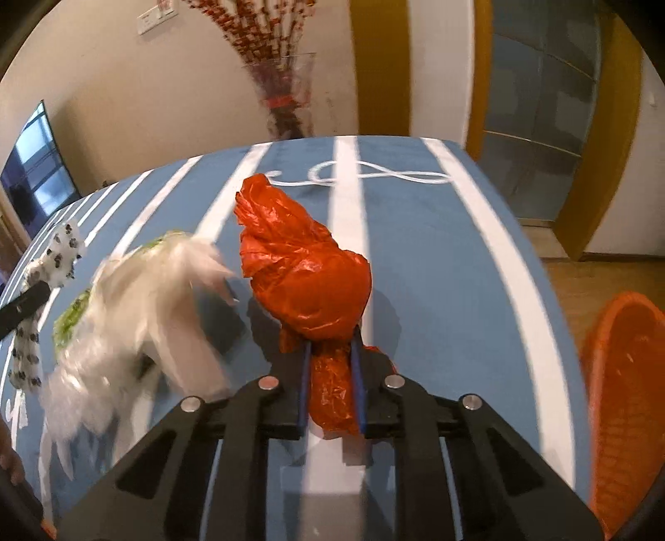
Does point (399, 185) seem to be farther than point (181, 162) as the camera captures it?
No

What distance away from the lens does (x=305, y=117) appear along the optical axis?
0.428 m

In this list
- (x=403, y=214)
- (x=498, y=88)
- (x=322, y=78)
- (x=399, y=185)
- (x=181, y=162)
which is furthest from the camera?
(x=498, y=88)

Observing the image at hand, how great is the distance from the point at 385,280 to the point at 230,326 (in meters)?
0.105

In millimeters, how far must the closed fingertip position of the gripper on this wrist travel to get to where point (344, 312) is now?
34

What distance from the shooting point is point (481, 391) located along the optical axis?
4.33 inches

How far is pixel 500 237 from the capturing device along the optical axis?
0.183 m

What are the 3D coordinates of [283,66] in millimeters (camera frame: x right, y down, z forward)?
(-81, -354, 329)

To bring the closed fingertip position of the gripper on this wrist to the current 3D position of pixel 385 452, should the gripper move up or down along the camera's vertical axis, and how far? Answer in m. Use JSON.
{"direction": "down", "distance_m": 0.050}

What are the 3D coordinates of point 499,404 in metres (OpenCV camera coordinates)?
(0.092, 0.072, 0.103)

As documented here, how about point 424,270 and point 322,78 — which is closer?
point 424,270

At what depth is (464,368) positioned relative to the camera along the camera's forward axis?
121 millimetres

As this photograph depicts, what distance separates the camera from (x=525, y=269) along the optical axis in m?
0.159

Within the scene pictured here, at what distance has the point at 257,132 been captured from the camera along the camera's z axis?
710mm

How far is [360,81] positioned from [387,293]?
68.3 centimetres

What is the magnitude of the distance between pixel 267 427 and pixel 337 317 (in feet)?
0.170

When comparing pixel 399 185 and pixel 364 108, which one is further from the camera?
pixel 364 108

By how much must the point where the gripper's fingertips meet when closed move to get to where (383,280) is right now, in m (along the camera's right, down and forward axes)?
(0.034, -0.031, 0.037)

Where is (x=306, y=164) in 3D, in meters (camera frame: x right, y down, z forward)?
(-0.030, -0.130, 0.289)

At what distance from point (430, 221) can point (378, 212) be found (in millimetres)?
46

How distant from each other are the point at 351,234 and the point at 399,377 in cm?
13.5

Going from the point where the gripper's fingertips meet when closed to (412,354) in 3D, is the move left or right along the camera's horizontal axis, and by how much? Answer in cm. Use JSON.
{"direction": "right", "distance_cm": 4.4}

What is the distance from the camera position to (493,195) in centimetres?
22.5

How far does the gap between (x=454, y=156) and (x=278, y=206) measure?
11.26 inches

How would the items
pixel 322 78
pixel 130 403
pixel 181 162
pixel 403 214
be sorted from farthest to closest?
1. pixel 322 78
2. pixel 181 162
3. pixel 403 214
4. pixel 130 403

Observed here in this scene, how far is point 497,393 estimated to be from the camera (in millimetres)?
107

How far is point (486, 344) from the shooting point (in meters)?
0.127
